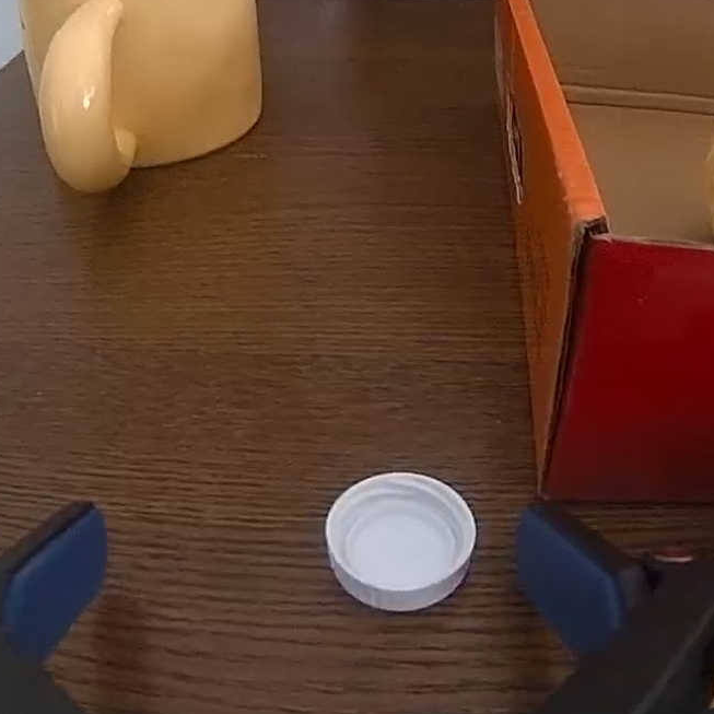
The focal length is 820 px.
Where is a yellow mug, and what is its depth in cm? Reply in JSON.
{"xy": [143, 59], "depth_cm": 27.7}
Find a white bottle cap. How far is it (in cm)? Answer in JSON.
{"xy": [399, 533], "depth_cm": 15.9}
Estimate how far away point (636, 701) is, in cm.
6.5
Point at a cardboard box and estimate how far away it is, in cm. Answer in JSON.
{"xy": [690, 370], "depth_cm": 13.9}
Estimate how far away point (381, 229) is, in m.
0.27
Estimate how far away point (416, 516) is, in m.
0.16
